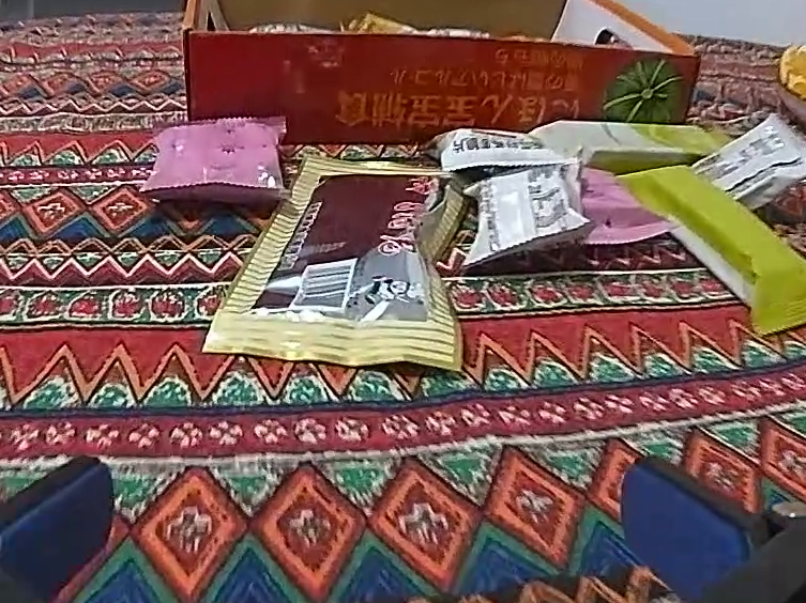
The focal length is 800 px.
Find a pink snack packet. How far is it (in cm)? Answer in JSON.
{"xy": [212, 160], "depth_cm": 39.4}
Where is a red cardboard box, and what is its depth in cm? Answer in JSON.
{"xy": [604, 64], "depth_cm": 46.7}
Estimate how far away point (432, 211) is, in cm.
37.3
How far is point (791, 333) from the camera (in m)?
0.330
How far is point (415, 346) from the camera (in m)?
0.290
